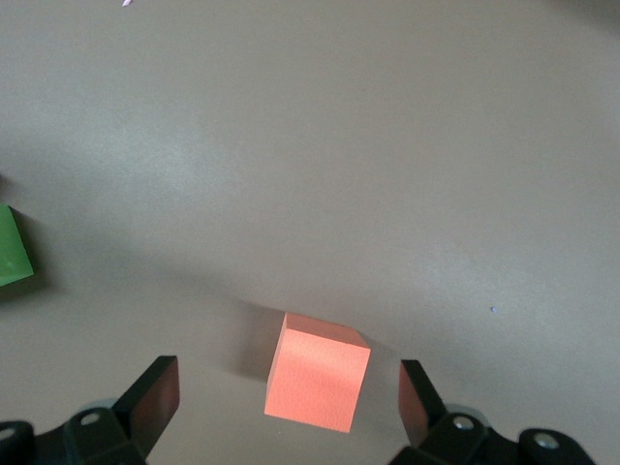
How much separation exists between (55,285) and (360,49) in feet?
1.048

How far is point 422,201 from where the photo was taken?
1.050ft

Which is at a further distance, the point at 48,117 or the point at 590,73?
the point at 590,73

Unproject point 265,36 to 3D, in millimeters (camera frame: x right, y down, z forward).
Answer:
(-40, -168, 313)

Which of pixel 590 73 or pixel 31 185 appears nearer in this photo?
pixel 31 185

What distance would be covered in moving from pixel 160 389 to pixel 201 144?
0.734 ft

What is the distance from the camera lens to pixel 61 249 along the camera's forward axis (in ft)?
0.996

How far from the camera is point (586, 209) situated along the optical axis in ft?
1.075

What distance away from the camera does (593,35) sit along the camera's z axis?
328 mm

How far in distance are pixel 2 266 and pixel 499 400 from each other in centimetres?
40.9

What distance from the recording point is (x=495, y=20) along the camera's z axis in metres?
0.323

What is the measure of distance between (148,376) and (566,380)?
1.147 feet

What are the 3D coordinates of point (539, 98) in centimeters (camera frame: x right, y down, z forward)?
(19.8, -12.1, 32.5)

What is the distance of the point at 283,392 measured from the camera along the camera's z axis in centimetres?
25.1

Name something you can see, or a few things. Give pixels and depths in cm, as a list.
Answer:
- orange block (317,371): 25.3 cm

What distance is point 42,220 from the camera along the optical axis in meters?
0.303

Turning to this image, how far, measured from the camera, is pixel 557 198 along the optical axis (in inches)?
12.84
